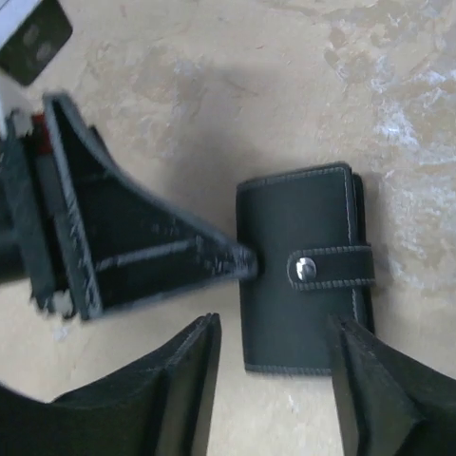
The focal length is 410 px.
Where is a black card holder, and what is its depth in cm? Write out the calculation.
Pixel: (298, 206)
Endpoints: (302, 169), (310, 375)
Span in pixels = √((310 − 302)² + (375 − 169)²) = 206 px
True span ≈ 10.5 cm
Distance = focal length × true span ÷ span in pixels = 410 × 10.5 ÷ 206 = 20.9 cm
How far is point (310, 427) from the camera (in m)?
0.226
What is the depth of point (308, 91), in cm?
24.8
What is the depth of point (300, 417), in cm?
22.9
